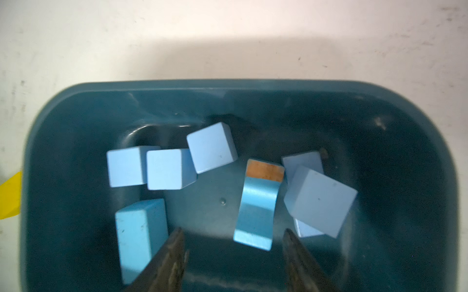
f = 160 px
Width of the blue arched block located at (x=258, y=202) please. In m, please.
0.027

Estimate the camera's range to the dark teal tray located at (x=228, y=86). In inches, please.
3.5

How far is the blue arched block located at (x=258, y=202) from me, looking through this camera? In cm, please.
12.7

